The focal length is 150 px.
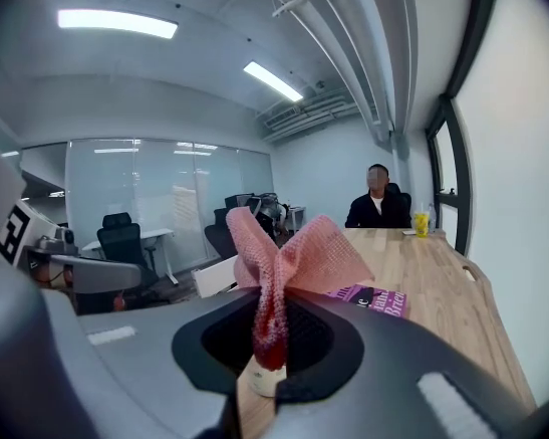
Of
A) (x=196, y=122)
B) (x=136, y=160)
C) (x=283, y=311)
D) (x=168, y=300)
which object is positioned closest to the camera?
(x=283, y=311)

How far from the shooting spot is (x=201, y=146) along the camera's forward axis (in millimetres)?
2659

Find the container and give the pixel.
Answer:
(263, 380)

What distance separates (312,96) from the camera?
2640 millimetres

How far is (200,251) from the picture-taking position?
2.69 m

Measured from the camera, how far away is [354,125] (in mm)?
2705

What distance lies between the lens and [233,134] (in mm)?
3156

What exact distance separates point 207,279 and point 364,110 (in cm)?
213.6

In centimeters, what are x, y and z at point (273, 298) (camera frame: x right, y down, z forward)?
(-0.1, 5.2, 9.2)

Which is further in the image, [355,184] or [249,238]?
[355,184]

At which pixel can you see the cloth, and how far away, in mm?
[282,256], 107 mm

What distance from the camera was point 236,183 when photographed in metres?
3.34

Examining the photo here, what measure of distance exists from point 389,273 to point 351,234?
595mm

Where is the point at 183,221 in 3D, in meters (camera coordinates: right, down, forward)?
(-1.634, 0.047, 2.456)

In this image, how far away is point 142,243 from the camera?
5.792ft

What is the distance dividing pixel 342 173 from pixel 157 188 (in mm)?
3658

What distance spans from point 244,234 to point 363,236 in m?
1.04

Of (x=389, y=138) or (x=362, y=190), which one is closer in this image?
(x=389, y=138)

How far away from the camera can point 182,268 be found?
95.15 inches
